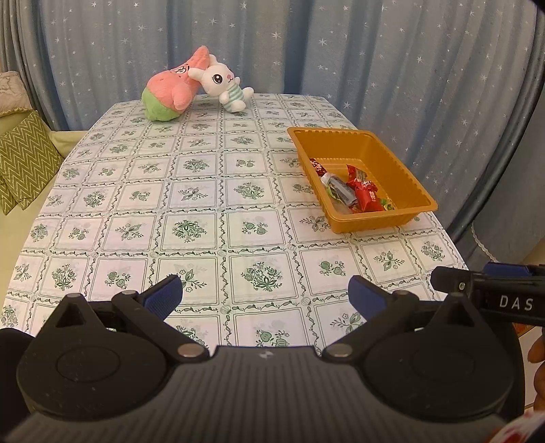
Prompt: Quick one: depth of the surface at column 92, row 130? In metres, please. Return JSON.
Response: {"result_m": 0.597}

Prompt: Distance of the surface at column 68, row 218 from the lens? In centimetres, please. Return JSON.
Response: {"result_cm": 36.7}

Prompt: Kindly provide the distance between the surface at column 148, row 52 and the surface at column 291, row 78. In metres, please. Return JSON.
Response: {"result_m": 0.601}

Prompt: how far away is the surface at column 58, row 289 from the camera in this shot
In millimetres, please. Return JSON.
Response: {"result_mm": 271}

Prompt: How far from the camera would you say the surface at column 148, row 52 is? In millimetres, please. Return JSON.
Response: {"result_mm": 804}

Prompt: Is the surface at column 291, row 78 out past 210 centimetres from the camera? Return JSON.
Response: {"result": false}

